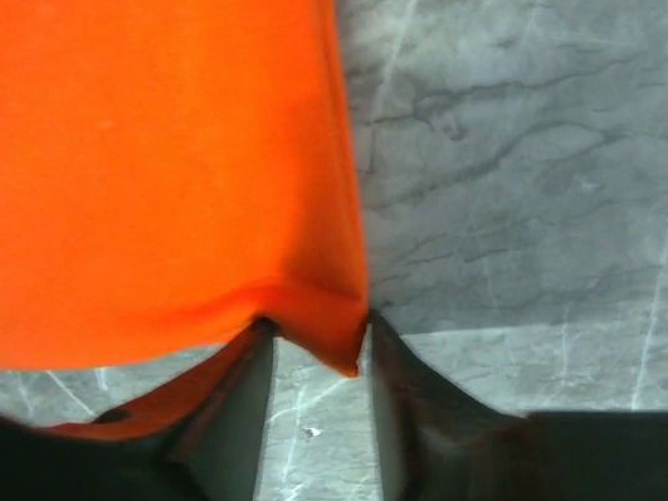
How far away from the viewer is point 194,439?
0.206 ft

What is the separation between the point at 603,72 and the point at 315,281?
0.264 ft

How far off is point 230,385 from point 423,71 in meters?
0.072

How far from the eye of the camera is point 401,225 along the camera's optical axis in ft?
0.411

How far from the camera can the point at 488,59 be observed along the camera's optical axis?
9.7 centimetres

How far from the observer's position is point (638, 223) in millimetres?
117

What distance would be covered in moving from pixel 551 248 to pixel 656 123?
0.119 ft

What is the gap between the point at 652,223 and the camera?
0.116 m

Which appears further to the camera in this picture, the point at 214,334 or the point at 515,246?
the point at 214,334

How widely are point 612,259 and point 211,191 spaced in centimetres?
10.1

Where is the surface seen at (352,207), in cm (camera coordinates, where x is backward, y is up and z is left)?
(-11.9, 1.0, -0.5)

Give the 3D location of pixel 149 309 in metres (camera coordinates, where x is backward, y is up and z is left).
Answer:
(-0.141, -0.017, 0.053)

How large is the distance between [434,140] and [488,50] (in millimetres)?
21

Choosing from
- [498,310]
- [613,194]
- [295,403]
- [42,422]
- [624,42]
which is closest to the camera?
[624,42]

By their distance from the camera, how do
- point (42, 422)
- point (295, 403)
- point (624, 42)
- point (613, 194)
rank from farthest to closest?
point (42, 422) → point (295, 403) → point (613, 194) → point (624, 42)

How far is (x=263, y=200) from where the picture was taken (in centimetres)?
11.7

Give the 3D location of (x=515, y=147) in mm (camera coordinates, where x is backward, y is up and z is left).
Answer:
(-108, 22, -40)

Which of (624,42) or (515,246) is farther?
(515,246)

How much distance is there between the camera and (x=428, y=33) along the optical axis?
9.6cm

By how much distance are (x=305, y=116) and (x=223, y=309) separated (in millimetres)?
63

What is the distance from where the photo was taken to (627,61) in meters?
0.095

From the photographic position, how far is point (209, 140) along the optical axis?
108 millimetres
